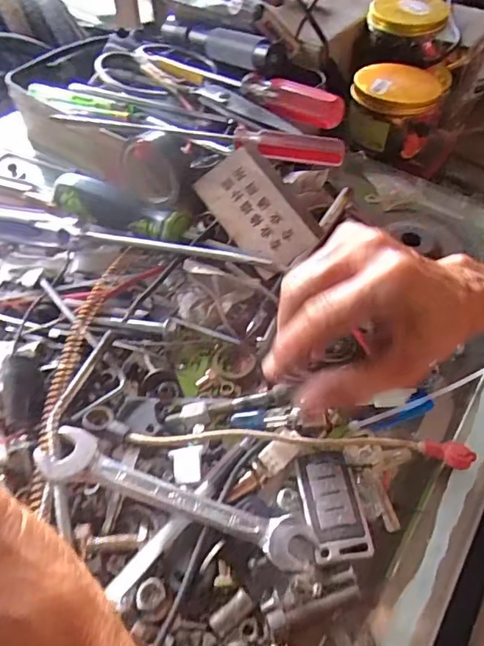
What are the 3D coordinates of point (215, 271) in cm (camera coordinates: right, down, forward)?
(-1.8, -3.5, 34.0)

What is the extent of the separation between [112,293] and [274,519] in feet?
0.614

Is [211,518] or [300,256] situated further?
[300,256]

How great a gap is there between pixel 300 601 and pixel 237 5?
455mm

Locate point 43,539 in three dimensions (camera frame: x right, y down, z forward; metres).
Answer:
(-0.067, 0.073, 0.178)

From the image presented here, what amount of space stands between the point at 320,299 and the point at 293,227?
0.404 ft

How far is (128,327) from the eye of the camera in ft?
1.128

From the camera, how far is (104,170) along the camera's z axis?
1.474 ft

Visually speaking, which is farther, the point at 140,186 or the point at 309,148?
the point at 140,186

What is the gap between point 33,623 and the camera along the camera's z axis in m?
0.162

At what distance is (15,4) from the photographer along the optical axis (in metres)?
1.994

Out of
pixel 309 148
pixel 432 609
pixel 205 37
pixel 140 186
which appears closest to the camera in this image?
pixel 432 609

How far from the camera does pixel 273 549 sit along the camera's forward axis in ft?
0.840

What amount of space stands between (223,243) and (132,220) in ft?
0.238

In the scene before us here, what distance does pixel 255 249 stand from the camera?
1.171 ft

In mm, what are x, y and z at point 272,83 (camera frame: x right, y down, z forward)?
(26, -201, 417)

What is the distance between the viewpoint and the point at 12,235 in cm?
38.0

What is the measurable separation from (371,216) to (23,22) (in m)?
2.099

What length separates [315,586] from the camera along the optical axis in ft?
0.849

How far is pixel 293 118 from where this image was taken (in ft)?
1.363

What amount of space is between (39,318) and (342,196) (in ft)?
0.747

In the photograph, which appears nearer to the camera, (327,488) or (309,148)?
(327,488)

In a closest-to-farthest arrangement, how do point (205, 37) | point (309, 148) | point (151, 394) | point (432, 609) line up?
point (432, 609) < point (151, 394) < point (309, 148) < point (205, 37)
